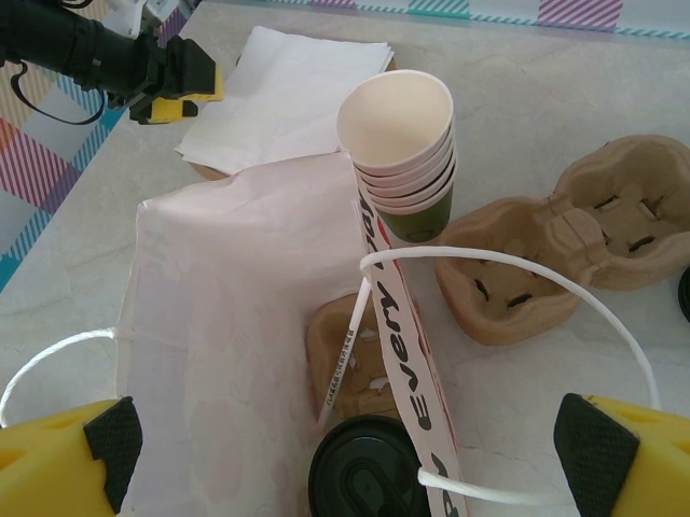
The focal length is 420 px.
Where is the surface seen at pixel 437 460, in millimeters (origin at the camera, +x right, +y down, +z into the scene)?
(36, 74, 156)

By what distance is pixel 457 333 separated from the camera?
0.407 metres

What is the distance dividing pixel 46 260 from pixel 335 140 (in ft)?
1.524

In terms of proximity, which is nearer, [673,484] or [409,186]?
[673,484]

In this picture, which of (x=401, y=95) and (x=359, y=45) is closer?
(x=401, y=95)

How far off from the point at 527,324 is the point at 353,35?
48.8 cm

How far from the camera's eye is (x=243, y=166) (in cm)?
48.0

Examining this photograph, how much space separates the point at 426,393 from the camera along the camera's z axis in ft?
0.581

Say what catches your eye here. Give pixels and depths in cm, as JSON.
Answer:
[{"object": "takeout coffee", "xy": [361, 474], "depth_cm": 27.0}, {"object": "cardboard carrier", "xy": [328, 344], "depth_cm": 39.7}]

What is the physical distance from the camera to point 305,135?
471 mm

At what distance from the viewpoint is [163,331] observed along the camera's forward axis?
219 millimetres

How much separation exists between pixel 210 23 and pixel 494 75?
48.6cm

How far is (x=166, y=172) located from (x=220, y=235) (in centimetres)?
41.2

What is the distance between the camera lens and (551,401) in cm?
36.3

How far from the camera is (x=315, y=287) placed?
365 mm

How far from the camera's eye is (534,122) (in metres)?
0.466

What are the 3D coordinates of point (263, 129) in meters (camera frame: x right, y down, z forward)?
(-0.089, -0.152, 0.493)

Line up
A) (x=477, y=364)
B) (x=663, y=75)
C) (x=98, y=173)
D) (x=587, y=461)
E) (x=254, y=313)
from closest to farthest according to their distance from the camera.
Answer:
(x=587, y=461)
(x=254, y=313)
(x=477, y=364)
(x=663, y=75)
(x=98, y=173)
